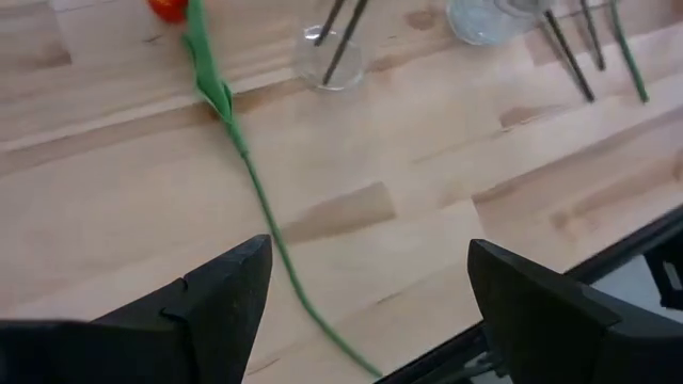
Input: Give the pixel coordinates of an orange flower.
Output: (231, 117)
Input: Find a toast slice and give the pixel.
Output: There isn't a toast slice in this view.
